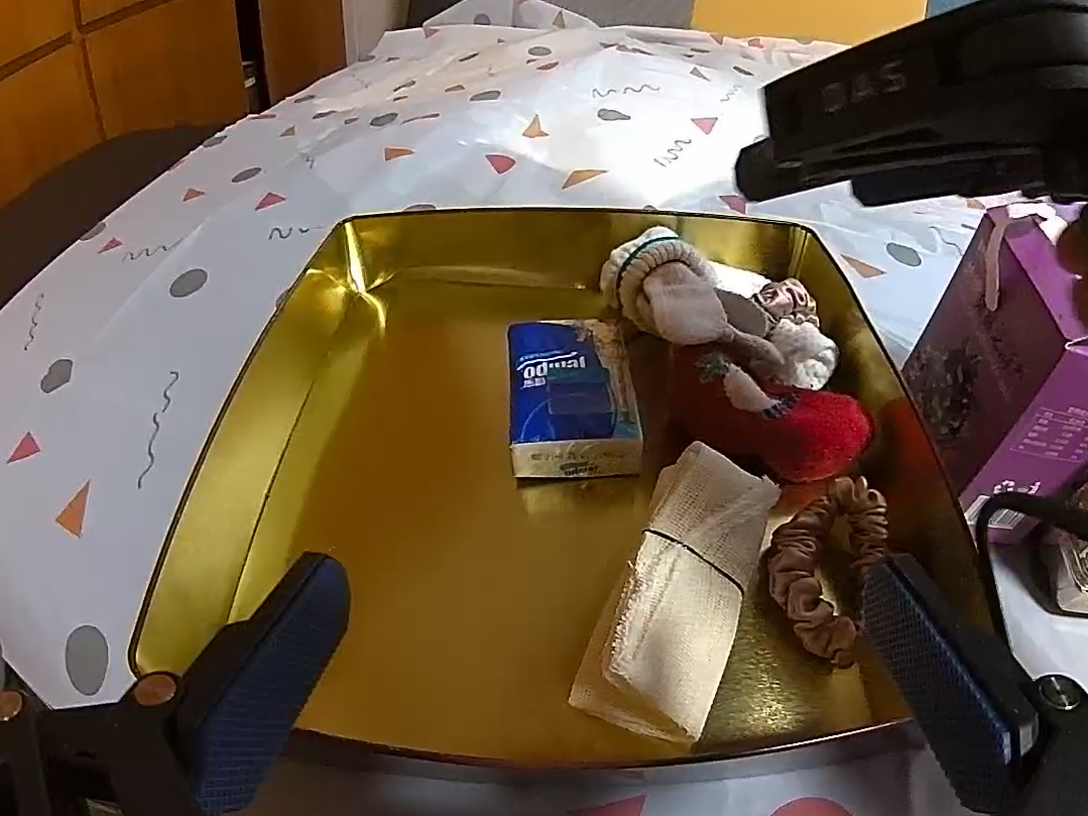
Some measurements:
Which edge of the image, left or right, should be trimmed inward to remove the blue tissue pack seen at 569,399 while keeping the red plush toy seen at 798,422? left
Between the red plush toy seen at 798,422 and the blue tissue pack seen at 569,399, which has the smaller pixel column number, counting from the image's left edge: the red plush toy seen at 798,422 or the blue tissue pack seen at 569,399? the blue tissue pack
